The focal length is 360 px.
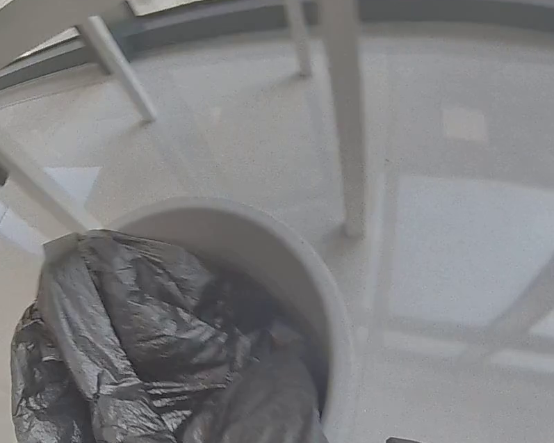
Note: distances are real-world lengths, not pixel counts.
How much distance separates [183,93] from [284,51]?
9.27 inches

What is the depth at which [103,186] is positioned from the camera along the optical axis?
0.64 meters

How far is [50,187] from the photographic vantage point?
13.82 inches

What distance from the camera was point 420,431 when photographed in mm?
336

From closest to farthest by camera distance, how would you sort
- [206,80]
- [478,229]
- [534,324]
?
1. [534,324]
2. [478,229]
3. [206,80]

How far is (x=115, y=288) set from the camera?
23.8 cm

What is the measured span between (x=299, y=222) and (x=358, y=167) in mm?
156

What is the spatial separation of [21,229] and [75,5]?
617mm

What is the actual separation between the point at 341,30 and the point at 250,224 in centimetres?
15.8

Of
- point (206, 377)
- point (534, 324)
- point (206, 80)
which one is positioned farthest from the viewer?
point (206, 80)

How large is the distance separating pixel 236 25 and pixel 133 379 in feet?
2.73

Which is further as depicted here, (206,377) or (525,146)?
(525,146)

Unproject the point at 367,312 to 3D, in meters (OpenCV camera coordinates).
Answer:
(0.110, 0.106, 0.420)

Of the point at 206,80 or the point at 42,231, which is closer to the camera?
the point at 42,231

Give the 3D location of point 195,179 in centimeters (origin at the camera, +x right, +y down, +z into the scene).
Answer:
(-13.5, -7.2, 59.5)

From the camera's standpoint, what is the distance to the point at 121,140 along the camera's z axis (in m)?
0.70

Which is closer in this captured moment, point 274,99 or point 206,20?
point 274,99

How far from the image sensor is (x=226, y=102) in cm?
69.0

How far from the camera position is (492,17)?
663 mm

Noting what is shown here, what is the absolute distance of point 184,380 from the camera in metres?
0.23

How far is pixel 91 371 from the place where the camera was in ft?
0.66

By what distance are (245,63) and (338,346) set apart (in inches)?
28.24

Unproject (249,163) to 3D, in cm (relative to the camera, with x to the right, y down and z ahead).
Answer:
(-4.4, -9.5, 58.8)
